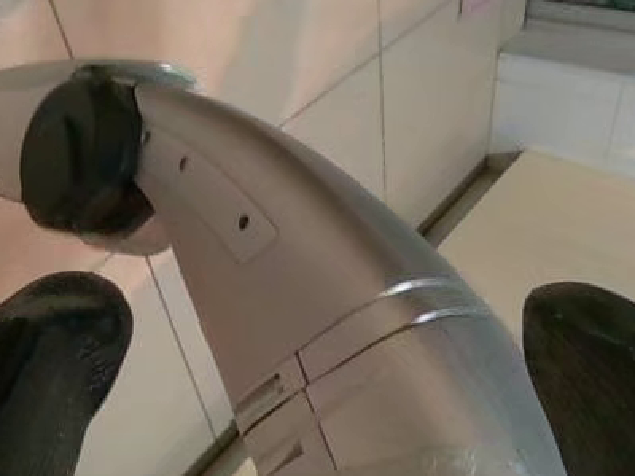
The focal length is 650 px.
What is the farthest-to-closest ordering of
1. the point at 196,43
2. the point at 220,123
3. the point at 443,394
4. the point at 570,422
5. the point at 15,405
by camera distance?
the point at 196,43
the point at 220,123
the point at 443,394
the point at 570,422
the point at 15,405

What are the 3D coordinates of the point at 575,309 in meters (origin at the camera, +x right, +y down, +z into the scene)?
(0.036, 0.010, 0.093)

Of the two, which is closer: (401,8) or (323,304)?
(323,304)

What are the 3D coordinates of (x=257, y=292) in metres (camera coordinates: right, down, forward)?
(-0.020, 0.018, 0.209)

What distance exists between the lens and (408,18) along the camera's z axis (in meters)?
1.04

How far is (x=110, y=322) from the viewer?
9.4 centimetres

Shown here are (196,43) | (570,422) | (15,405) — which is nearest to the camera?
(15,405)

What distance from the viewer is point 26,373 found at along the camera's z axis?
2.74 inches

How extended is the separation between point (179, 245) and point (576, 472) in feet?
0.60

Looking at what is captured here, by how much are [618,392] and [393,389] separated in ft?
0.31

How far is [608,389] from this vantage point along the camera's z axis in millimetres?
82

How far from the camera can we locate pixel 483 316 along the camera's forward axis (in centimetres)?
19.0

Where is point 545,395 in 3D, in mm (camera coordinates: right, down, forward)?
(33, 23, 98)

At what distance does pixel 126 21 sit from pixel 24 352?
677mm

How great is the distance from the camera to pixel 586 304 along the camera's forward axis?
3.66 inches

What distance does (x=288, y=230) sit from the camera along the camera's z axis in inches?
8.27

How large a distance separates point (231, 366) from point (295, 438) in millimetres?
37

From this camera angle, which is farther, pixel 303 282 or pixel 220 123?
pixel 220 123

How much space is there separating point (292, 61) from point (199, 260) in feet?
2.26

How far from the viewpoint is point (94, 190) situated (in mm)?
280

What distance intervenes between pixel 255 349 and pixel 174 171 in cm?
8.8

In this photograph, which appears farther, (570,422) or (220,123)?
(220,123)

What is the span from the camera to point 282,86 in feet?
2.90
